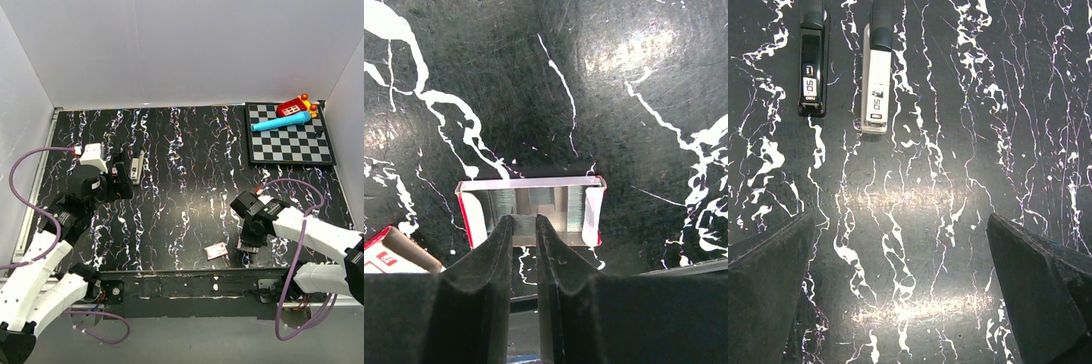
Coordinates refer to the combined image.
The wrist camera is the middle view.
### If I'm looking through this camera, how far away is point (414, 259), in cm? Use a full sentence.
Relative to the camera, point (414, 259) sits at a depth of 16.5 centimeters.

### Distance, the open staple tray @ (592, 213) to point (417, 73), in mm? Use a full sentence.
The direct distance between the open staple tray @ (592, 213) and point (417, 73) works out to 99 millimeters.

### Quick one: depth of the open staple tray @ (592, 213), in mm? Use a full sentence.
The range from the camera to the open staple tray @ (592, 213) is 145 millimeters.

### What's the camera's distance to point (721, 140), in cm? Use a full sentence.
Measured from the camera, point (721, 140) is 13.7 centimeters away.

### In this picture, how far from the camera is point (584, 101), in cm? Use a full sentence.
Point (584, 101) appears at a camera distance of 12.5 centimeters.

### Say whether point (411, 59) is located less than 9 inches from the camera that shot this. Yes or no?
yes

